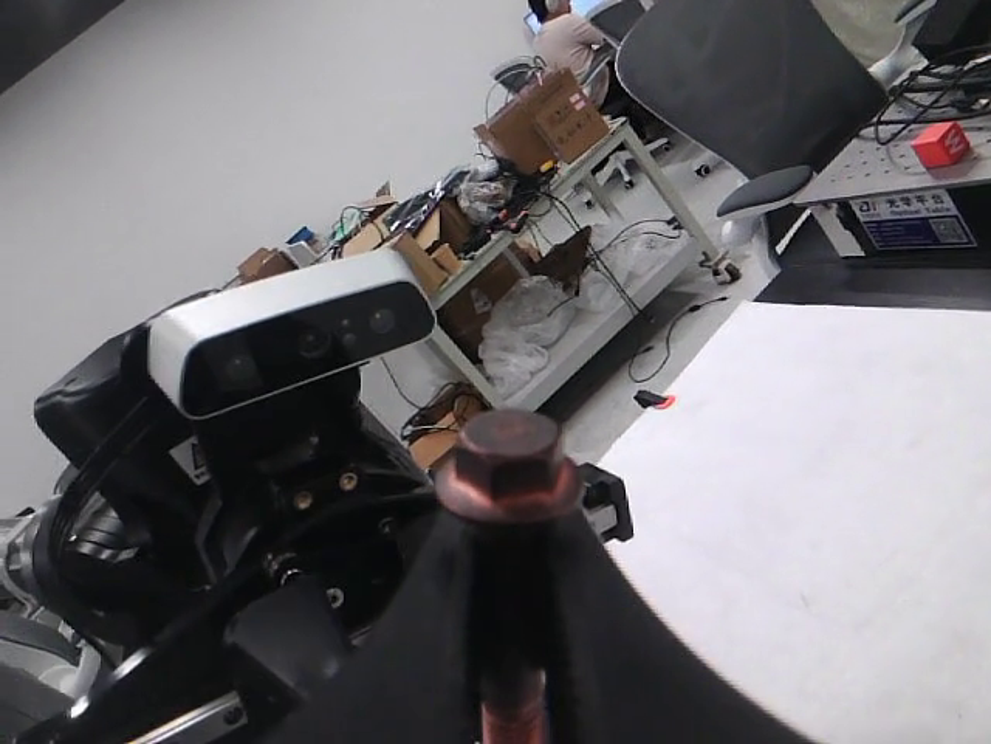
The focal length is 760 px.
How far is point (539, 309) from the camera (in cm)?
287.6
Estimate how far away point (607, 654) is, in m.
0.079
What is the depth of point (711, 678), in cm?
7.6
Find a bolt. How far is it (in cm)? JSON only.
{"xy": [507, 473], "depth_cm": 9.2}
